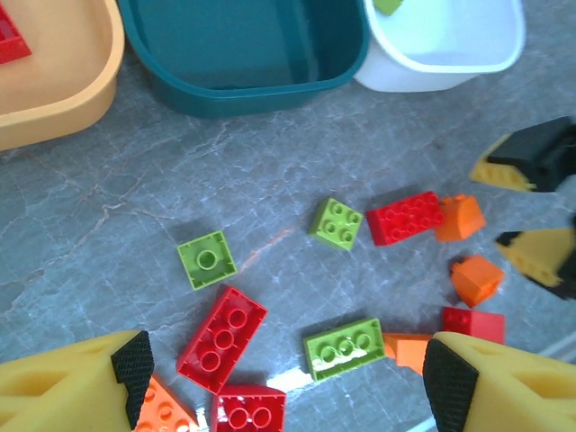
1. Judging by the image, how wide do you think the green square located at x=207, y=258 is, in centimetres? Tell me briefly.
Probably around 3.2 cm.
2. Tell me how far into the scene the small red lego located at x=243, y=409 sits, measured from the camera. (in centimetres) Tell me briefly.
That's 23.4 cm.
3. Width across the green lego located at x=353, y=346, please. (in centimetres) Tell me briefly.
Best guess: 3.4 cm.
4. Based on this photo, what's the distance between the green lego located at x=353, y=346 and the green square located at x=207, y=258, in centimetres? Tell me briefly.
Roughly 13.3 cm.
